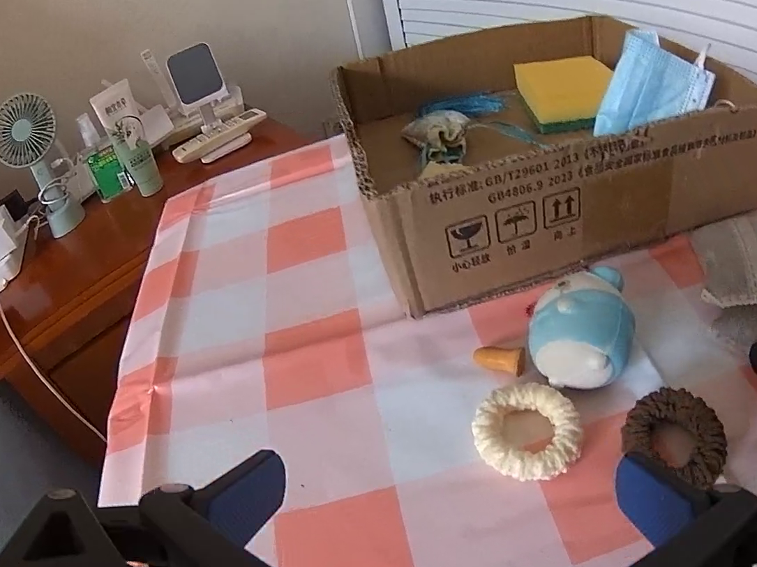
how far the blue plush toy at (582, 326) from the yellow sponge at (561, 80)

24.0 cm

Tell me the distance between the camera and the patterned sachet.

31.8 cm

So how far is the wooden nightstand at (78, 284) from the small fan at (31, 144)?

23.9 cm

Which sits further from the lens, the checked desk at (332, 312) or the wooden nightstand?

the wooden nightstand

